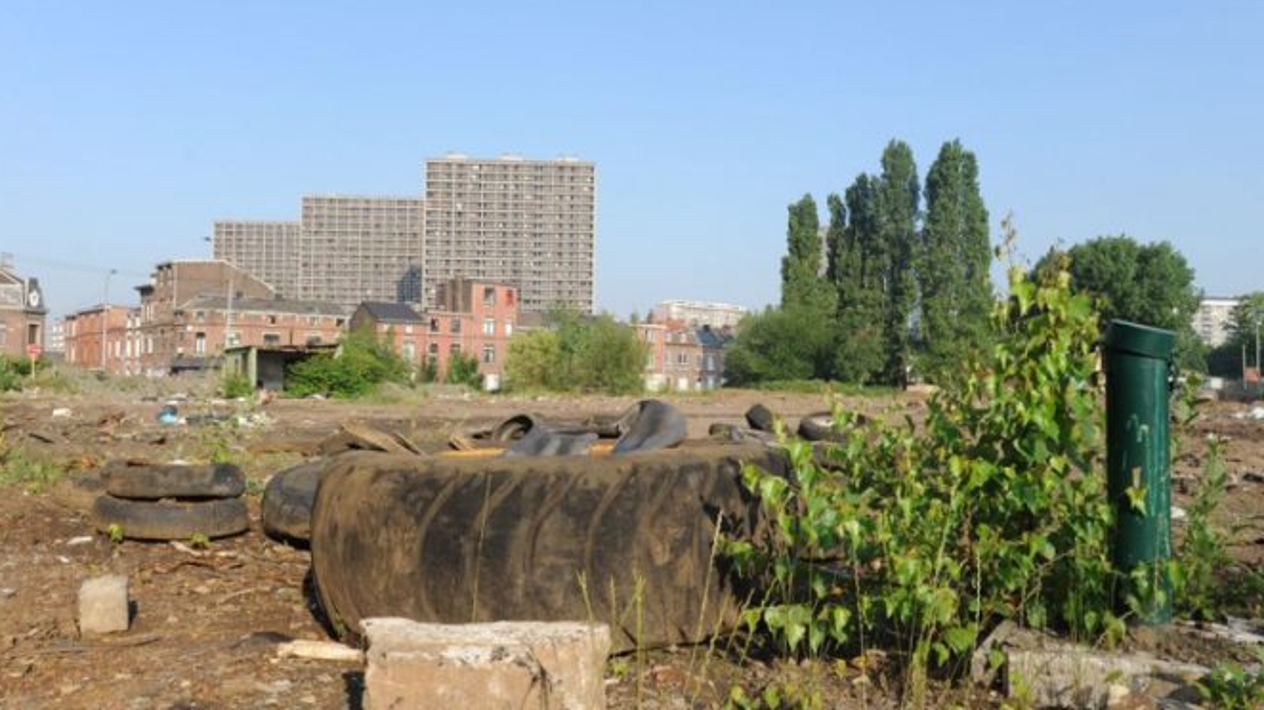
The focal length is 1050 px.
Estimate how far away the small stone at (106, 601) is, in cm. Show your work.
Edges: (104, 574), (104, 636)
True span ≈ 27.1 cm
Apparent span = 636 - 574 = 62 px
Depth = focal length * true span / apparent span = 1050 * 27.1 / 62 = 459.0 cm
